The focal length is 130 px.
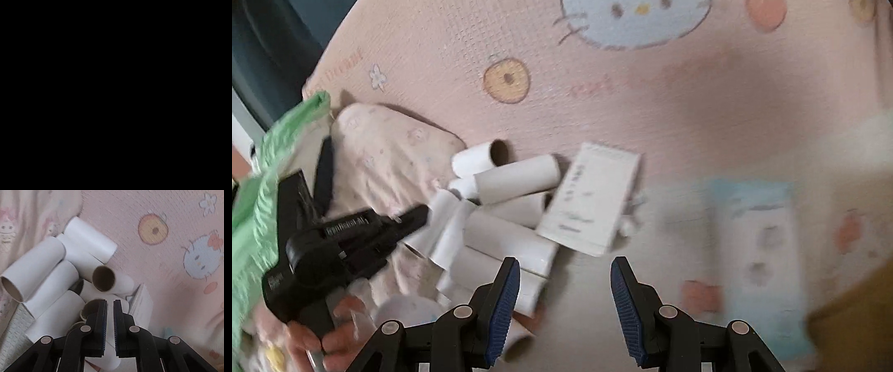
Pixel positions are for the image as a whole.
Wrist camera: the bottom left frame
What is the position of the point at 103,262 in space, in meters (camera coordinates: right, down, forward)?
(-0.014, -0.029, 0.202)

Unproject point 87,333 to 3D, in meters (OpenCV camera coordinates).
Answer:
(-0.016, 0.033, 0.077)

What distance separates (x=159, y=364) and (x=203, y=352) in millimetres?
624

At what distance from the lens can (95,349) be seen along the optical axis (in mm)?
70

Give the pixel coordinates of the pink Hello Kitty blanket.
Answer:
(157, 192)

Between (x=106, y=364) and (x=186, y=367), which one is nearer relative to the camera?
(x=186, y=367)

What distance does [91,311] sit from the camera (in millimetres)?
163

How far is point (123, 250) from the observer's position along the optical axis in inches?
9.51

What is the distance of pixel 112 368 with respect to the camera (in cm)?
17.1

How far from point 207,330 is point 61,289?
25.16 inches

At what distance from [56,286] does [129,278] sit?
0.555ft

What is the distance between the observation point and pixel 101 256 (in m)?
0.196

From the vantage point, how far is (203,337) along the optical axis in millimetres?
464

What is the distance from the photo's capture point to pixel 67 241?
18.1cm

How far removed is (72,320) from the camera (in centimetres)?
16.2

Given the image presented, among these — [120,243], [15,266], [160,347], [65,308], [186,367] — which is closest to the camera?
[186,367]

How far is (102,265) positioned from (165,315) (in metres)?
0.312

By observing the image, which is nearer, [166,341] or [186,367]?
[186,367]
